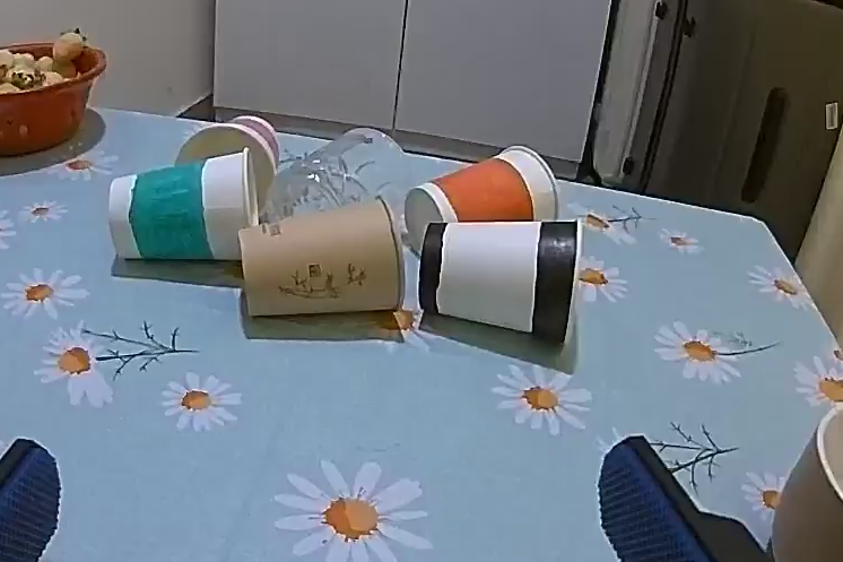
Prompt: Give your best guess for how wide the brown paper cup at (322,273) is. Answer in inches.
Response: 2.3 in.

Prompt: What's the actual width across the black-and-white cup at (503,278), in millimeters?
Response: 62 mm.

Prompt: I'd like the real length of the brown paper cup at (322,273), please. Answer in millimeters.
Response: 87 mm.

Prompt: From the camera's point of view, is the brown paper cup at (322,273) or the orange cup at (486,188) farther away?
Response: The orange cup.

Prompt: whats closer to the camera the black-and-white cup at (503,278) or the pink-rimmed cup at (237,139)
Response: The black-and-white cup.

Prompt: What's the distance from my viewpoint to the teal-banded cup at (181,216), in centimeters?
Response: 42.1 cm.

